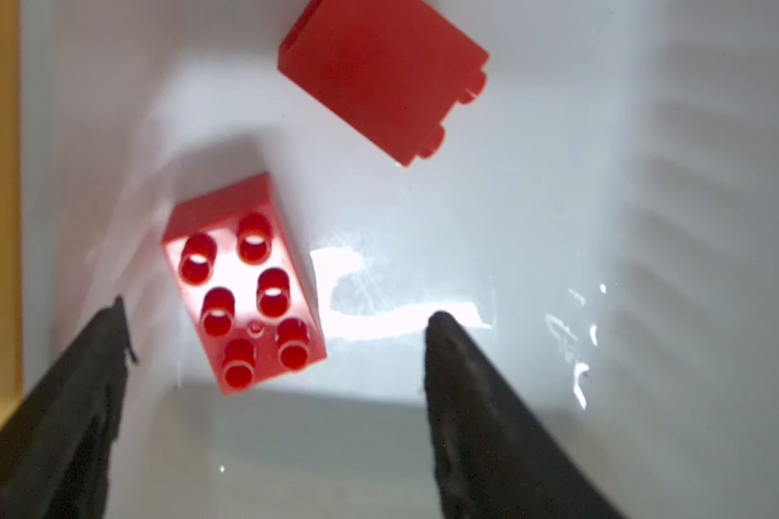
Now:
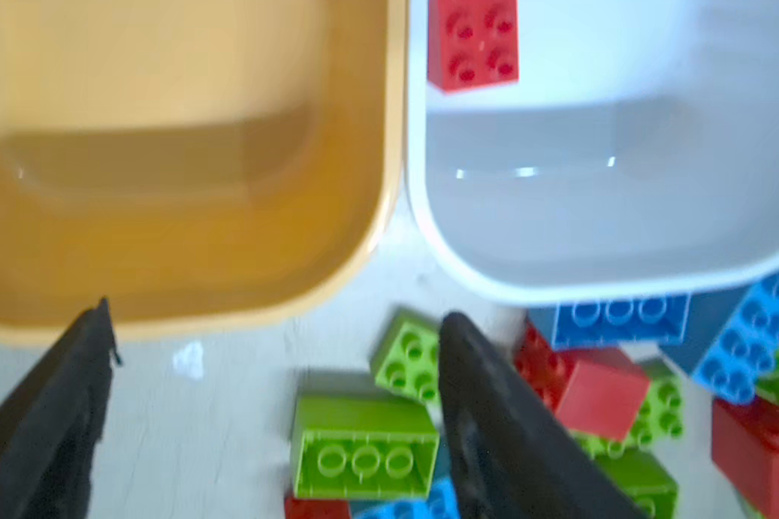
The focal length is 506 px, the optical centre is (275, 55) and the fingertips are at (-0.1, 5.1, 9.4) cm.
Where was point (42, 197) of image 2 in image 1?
out of view
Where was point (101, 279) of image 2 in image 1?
out of view
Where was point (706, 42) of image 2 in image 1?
[635, 362]
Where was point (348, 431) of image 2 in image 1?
out of view
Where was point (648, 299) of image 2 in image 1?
out of view
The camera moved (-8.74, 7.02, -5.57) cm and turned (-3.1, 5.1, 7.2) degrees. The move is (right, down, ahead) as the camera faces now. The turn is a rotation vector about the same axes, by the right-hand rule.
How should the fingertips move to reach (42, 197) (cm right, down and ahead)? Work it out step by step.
Same point in image 1: out of view, so can't triangulate
Estimated depth: about 21.0 cm
Right of the camera: about -9.7 cm
Down from the camera: about 5.5 cm
Offset = (right, down, depth) - fingertips = (-9.7, 5.5, 21.0) - (-0.1, 5.1, 9.4) = (-9.6, 0.4, 11.6) cm
Between the fingers? no
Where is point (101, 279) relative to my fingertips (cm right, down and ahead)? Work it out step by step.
Same point in image 1: out of view, so can't triangulate
Estimated depth: about 17.9 cm
Right of the camera: about -6.2 cm
Down from the camera: about 7.4 cm
Offset = (right, down, depth) - fingertips = (-6.2, 7.4, 17.9) - (-0.1, 5.1, 9.4) = (-6.1, 2.3, 8.5) cm
Between the fingers? no
